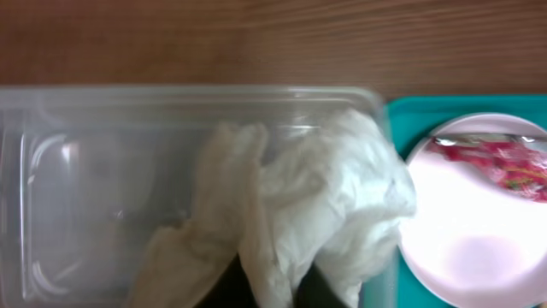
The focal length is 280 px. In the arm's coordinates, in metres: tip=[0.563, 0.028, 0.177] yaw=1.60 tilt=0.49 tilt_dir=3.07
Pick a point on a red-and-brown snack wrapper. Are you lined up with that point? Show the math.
Red-and-brown snack wrapper: pixel (498, 153)
Going straight down, the gripper lands at: (263, 196)
Gap right in the image ≈ 0.208 m
Gap up in the image ≈ 0.042 m
Image right, in the arm's axes = (cos(yaw), sin(yaw)) = (cos(1.60), sin(1.60)) = (-0.029, 1.000)
Image up, in the arm's axes = (-sin(yaw), cos(yaw)) = (-1.000, -0.029)
Move = gap right × image right + gap up × image up = 0.208 × (-0.029, 1.000) + 0.042 × (-1.000, -0.029) = (-0.048, 0.207) m
Target = tip + move = (0.563, 0.028) + (-0.048, 0.207) = (0.515, 0.235) m
Length of the move = √((-0.048)² + 0.207²) = 0.212 m
Lined up (within 0.02 m)? 0.212 ≥ 0.02, so no
